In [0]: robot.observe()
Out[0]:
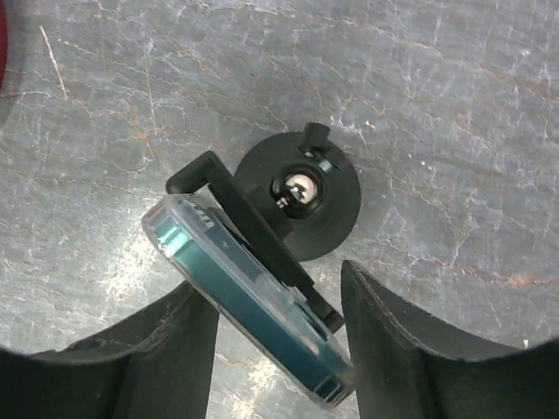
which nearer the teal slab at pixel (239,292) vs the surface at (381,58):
the teal slab at pixel (239,292)
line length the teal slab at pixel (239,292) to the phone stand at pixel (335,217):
234 millimeters
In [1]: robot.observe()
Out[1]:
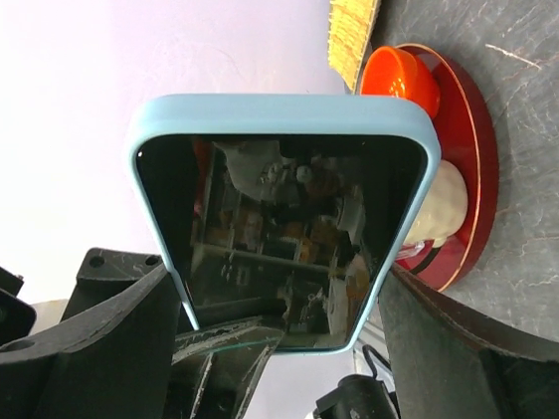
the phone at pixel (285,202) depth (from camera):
105 millimeters
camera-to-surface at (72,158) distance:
669 millimeters
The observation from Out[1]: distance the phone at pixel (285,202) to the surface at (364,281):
48 millimeters
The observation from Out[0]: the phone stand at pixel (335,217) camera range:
331 millimeters
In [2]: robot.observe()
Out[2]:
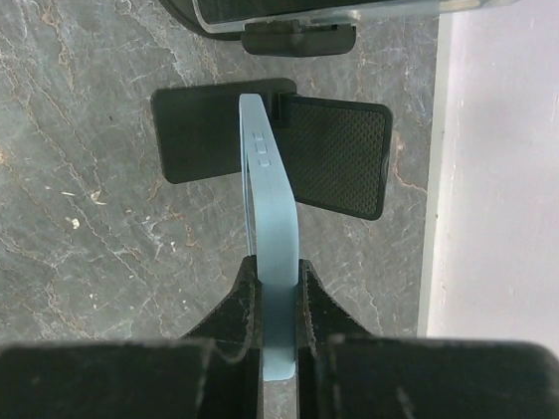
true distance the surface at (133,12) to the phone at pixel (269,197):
212 millimeters
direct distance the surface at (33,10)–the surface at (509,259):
466 millimeters
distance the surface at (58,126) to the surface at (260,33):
193 millimeters
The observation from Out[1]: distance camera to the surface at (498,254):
353 millimeters
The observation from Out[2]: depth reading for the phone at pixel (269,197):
110 millimeters
